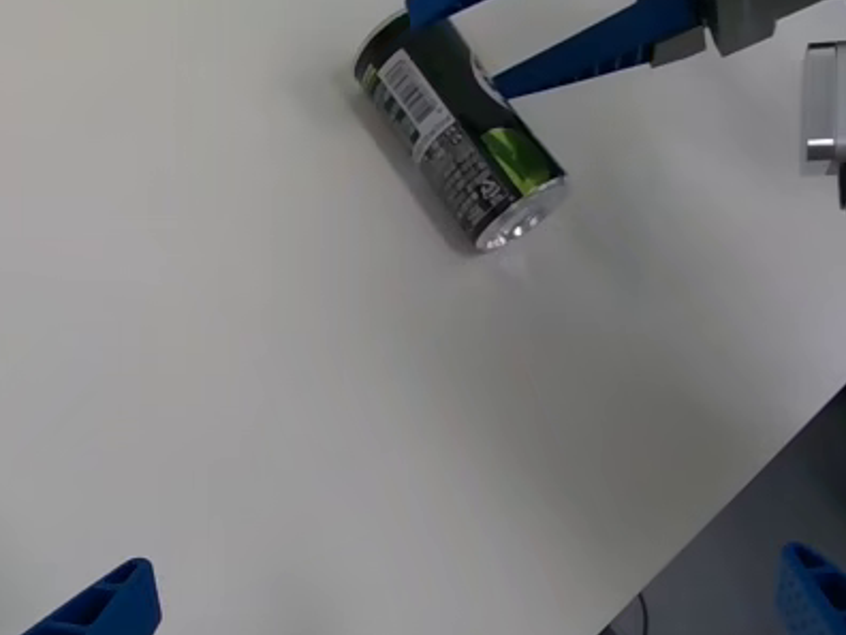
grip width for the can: 2.0 in
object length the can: 4.5 in
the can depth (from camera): 14.3 in
